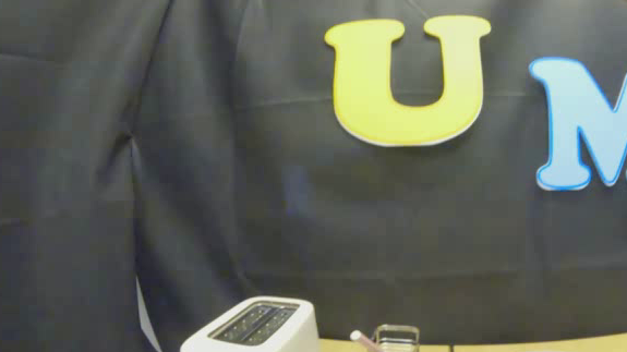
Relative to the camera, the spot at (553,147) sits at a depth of 58 centimeters.
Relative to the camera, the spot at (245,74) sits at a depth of 78 centimeters.
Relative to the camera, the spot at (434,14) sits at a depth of 66 centimeters.
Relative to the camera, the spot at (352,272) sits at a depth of 71 centimeters.
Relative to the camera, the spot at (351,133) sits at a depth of 70 centimeters.
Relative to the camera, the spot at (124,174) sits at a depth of 79 centimeters.
